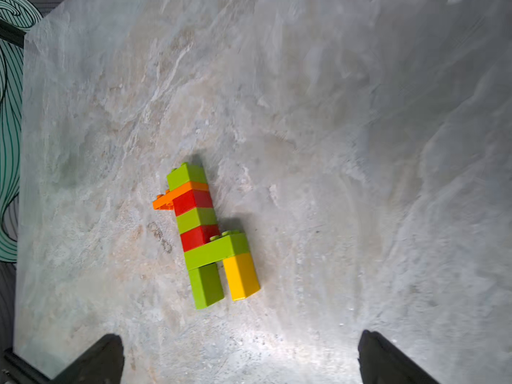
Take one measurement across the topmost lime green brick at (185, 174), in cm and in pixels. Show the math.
Actual size: about 4.2 cm
Edge pixels: (167, 179), (203, 171)
Apparent size = sqrt((203 - 167)^2 + (179 - 171)^2) = 37 px
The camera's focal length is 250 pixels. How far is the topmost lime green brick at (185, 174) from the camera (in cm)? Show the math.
Depth = focal length * actual size / apparent size = 250 * 4.2 / 37 = 28.4 cm
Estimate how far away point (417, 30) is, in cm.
18.7
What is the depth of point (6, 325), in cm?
59.4
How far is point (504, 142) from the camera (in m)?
0.163
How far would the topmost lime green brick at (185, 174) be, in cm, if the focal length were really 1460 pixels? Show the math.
Depth = focal length * actual size / apparent size = 1460 * 4.2 / 37 = 165.7 cm
